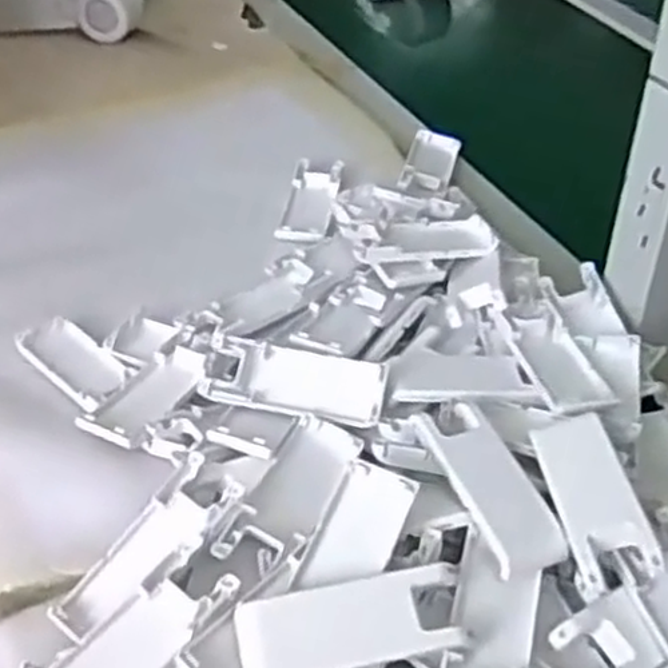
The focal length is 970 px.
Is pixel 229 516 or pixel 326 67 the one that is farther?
pixel 326 67

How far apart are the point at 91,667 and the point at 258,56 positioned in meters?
0.679

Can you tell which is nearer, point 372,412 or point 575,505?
point 575,505

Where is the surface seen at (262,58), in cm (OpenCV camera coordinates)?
(-7.2, -27.8, 96.5)

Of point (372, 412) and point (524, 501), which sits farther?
point (372, 412)

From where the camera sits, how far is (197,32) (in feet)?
3.301

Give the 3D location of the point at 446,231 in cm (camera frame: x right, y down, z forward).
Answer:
(7.9, -7.1, 67.2)

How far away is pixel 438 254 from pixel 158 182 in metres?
0.254

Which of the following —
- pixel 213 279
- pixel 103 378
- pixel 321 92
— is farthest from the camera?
pixel 321 92

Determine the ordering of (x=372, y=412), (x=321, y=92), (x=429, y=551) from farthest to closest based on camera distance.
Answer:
(x=321, y=92) > (x=372, y=412) > (x=429, y=551)

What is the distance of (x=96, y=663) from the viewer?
0.440 metres

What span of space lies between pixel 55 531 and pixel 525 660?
0.813 ft

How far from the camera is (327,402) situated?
1.818ft

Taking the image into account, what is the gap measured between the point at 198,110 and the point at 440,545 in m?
0.540

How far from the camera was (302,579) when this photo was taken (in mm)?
465

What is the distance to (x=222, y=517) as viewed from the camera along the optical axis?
19.39 inches

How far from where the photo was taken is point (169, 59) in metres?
0.971

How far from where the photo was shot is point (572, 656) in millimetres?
456

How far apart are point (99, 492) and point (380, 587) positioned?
0.171 m

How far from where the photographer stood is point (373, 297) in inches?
24.35

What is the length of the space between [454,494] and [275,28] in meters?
0.659

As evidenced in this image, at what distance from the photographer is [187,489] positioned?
51.7 cm

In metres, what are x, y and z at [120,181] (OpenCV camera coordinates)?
(-0.171, -0.123, 0.774)
